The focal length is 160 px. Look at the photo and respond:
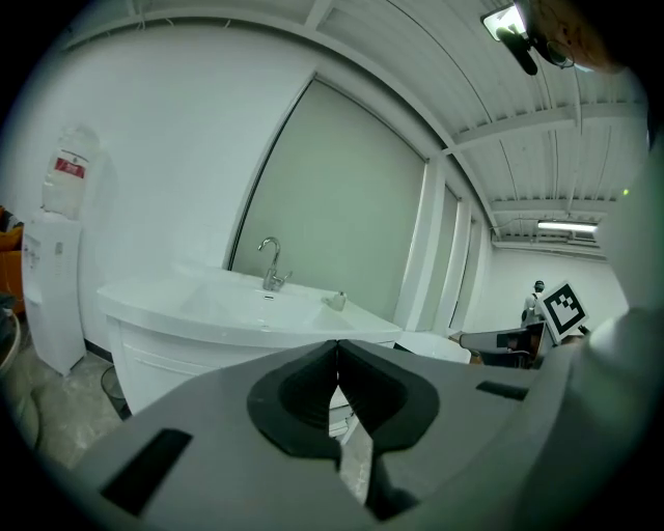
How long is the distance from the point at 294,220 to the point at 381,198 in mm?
835

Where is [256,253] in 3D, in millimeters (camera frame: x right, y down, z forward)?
(-478, -67, 913)

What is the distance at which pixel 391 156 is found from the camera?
1.350 metres

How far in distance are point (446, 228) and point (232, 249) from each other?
8.491 ft

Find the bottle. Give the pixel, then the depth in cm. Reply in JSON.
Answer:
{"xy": [334, 302], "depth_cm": 81.8}

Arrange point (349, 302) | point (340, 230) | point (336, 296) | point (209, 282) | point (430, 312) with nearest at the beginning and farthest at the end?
point (209, 282), point (336, 296), point (349, 302), point (340, 230), point (430, 312)

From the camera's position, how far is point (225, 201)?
665 mm

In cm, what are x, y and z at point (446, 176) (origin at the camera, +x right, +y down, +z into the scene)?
(159.4, -124.1, 176.1)

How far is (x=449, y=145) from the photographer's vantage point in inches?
53.28

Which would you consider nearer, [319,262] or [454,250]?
[319,262]

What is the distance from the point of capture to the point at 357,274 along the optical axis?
130.4 cm

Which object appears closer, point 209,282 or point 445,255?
point 209,282

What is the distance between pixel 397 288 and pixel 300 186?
4.424 ft

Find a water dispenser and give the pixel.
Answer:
(57, 281)

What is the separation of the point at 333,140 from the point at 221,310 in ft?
4.455

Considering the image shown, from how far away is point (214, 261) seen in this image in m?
0.676

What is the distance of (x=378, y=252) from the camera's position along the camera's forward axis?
54.74 inches

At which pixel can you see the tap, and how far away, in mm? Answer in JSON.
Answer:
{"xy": [271, 272], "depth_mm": 763}

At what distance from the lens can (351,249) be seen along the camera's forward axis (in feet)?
4.086

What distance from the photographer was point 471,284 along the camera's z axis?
7.889 ft
